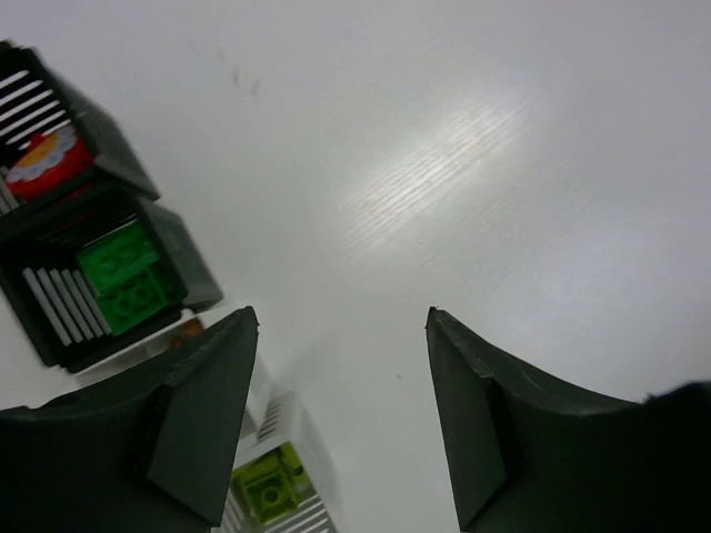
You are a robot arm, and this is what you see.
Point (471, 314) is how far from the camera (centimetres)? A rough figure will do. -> It's about 36 cm away.
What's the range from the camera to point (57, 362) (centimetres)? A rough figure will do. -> It's roughly 23 cm from the lens.
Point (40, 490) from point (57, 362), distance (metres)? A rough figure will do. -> They're about 0.21 m apart.
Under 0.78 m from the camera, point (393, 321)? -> Yes
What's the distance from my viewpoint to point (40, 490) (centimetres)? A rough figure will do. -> Looks like 6 cm.
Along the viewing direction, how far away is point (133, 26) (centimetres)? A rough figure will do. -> Roughly 34 cm from the viewpoint.
